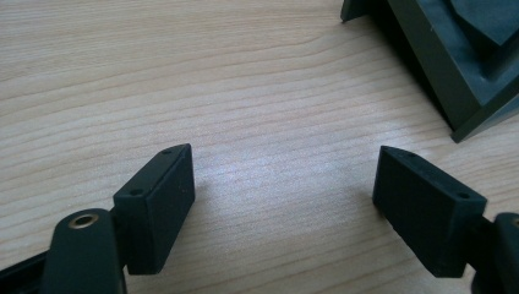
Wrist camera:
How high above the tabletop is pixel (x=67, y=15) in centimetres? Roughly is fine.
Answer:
Its height is 0 centimetres.
